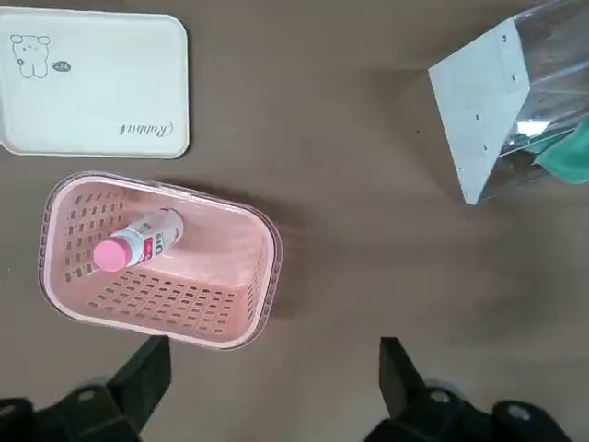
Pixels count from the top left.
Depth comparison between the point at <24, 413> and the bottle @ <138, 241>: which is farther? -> The bottle @ <138, 241>
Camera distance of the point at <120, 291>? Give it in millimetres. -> About 541 millimetres
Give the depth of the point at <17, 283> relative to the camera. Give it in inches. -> About 24.6 inches
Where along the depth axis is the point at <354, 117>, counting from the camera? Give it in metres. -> About 0.597 metres
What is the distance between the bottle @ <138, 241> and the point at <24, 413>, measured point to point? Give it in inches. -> About 14.7 inches
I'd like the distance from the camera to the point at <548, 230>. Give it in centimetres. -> About 64.2 centimetres
